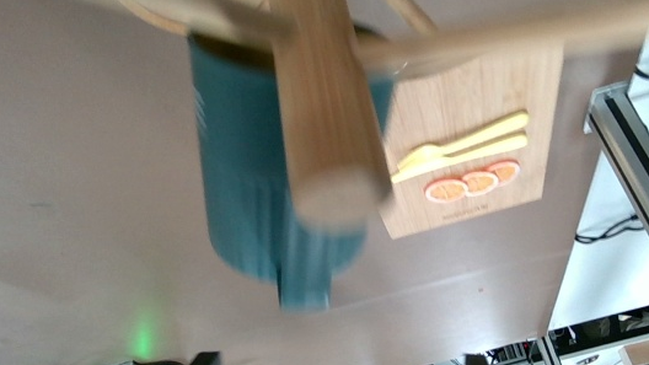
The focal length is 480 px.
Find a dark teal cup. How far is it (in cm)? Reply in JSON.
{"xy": [257, 235], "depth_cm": 17.2}
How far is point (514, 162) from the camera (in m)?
0.626
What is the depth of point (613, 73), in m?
0.535
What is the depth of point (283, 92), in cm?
12.2
